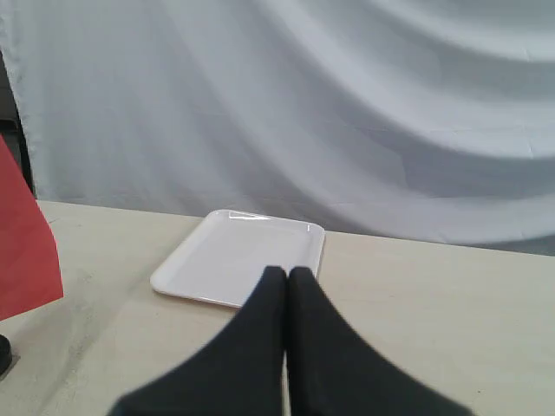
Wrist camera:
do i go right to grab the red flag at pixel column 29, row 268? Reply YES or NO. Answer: NO
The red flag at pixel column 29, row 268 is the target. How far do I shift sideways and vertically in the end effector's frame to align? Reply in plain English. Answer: In the tool frame, pointing the fingers straight at the red flag at pixel column 29, row 268 calls for a shift of 8.5 in left and 4.8 in down.
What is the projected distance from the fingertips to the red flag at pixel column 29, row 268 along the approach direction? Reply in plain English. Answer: In the pointing direction, the distance still to close between the jaws and the red flag at pixel column 29, row 268 is 9.2 in.
